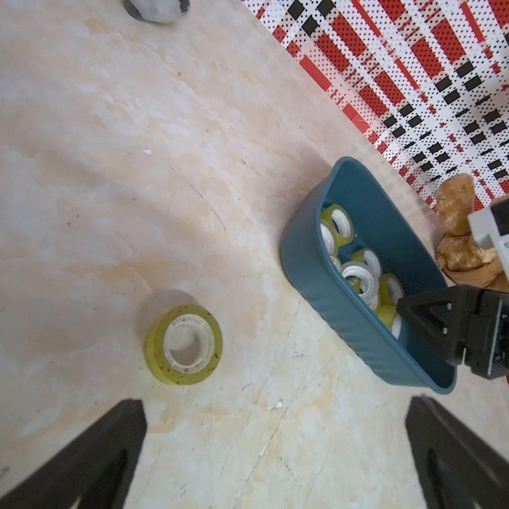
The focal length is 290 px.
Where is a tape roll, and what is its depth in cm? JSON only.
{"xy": [184, 338], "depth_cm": 20.3}
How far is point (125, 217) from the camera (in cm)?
20.4
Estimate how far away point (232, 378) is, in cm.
21.8
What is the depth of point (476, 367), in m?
0.23
